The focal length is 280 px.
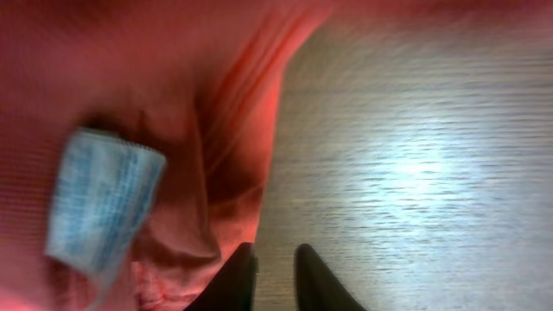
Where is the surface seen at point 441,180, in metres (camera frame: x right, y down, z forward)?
(0.069, 0.011, 0.115)

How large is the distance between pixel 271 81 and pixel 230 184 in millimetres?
43

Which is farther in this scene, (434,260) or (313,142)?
(434,260)

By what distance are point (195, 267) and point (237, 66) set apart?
0.086 metres

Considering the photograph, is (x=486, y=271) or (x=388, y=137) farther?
(x=486, y=271)

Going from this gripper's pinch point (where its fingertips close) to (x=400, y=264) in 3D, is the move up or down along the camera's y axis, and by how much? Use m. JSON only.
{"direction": "down", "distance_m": 0.019}

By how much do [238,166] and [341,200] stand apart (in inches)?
1.83

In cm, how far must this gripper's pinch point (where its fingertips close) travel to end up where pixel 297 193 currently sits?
3.1

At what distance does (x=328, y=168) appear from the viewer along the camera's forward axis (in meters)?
0.112

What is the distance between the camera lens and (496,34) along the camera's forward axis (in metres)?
0.091

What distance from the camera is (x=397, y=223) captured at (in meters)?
0.125

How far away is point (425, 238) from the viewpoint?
0.422ft

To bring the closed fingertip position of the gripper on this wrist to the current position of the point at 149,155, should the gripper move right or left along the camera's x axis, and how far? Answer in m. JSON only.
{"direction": "left", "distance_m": 0.045}

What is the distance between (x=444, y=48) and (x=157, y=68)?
96mm

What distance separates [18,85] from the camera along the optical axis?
9.1 cm

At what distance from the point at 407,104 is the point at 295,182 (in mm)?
51

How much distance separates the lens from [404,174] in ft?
0.373

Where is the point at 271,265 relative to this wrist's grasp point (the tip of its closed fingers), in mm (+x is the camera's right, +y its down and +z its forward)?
(-1, 19, 40)

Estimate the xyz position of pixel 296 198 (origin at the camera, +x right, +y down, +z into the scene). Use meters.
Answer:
(0.010, 0.018, 0.118)

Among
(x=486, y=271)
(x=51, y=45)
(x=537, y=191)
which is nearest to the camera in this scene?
(x=51, y=45)

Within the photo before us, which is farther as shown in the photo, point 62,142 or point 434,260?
point 434,260

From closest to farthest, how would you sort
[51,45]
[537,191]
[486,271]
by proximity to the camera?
[51,45]
[537,191]
[486,271]

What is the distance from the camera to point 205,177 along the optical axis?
10.9 cm

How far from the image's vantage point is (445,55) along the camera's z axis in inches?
3.70

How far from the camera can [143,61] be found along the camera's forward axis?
0.091 metres

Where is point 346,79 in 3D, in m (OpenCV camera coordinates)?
(0.025, -0.026, 0.097)

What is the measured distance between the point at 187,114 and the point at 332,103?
5.2 cm
